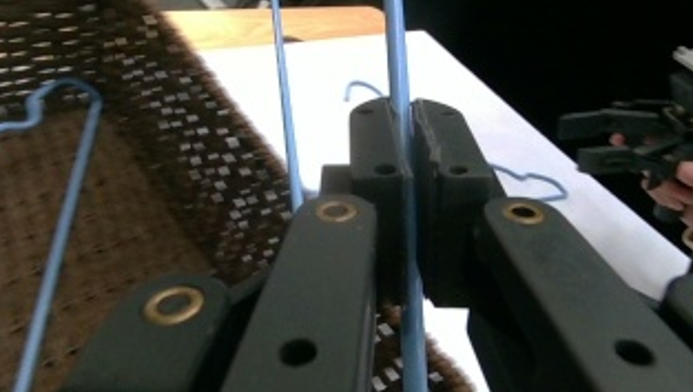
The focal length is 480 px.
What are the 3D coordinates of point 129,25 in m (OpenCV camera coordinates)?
(-0.136, -0.108, 0.307)

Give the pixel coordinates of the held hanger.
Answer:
(392, 87)

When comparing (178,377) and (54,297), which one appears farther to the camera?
(54,297)

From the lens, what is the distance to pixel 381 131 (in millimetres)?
104

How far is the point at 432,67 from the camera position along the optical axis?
673 millimetres

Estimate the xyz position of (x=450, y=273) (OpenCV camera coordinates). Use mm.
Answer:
(20, 15, 92)

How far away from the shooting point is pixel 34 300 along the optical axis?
26.6 cm

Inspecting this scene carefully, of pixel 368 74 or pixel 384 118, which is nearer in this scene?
pixel 384 118

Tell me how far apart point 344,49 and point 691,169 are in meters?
0.405

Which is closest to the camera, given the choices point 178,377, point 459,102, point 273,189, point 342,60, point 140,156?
point 178,377

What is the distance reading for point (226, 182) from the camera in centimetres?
27.5

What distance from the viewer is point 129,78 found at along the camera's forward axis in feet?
1.078

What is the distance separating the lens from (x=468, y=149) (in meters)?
0.094

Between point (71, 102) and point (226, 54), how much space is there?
0.572 feet

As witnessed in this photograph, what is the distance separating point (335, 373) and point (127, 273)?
279 millimetres

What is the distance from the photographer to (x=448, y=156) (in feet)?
0.300

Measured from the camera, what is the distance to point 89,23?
0.337 metres

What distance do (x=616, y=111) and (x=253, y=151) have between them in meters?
0.377
